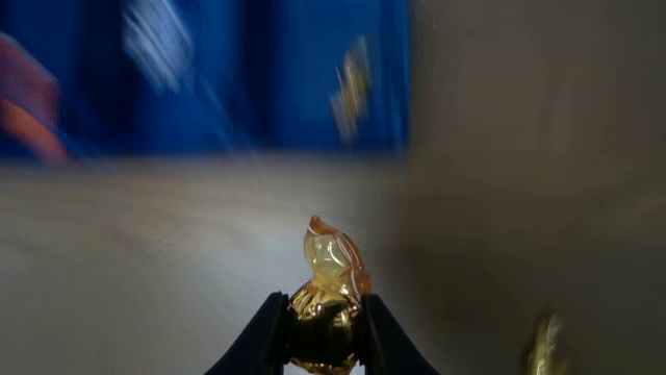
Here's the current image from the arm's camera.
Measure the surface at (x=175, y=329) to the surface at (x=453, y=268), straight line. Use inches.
Approximately 8.2 inches
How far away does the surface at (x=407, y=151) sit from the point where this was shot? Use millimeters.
Approximately 255 millimeters
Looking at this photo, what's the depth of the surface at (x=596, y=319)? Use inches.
Approximately 9.0 inches
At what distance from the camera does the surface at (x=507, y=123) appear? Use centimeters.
Approximately 25.2 centimeters
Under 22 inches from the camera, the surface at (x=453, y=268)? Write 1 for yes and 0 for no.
1
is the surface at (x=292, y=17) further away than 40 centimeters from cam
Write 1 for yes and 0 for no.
0
